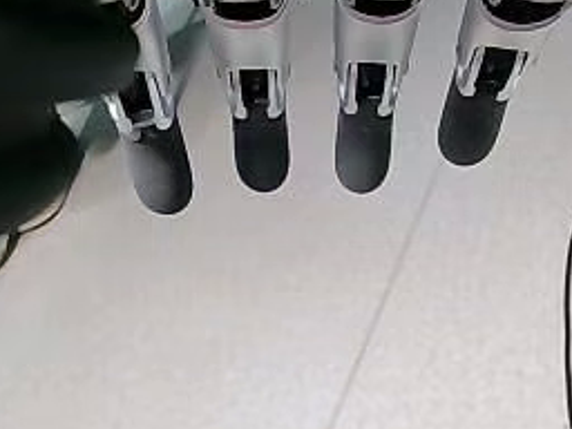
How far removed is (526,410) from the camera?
53.8cm

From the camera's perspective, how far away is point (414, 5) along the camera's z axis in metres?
0.143

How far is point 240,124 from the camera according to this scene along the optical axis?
0.170 m

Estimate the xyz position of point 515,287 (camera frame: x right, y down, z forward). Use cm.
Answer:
(21.1, 6.6, 63.4)

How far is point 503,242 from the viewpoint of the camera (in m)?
0.677

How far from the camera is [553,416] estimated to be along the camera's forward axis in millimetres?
525

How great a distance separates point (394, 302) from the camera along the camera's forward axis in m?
0.672

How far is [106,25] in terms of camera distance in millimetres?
64

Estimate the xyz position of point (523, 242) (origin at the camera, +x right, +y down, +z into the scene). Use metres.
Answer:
(0.228, 0.027, 0.668)

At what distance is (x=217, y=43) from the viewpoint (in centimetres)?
14.9

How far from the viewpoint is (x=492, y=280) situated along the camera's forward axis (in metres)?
0.649
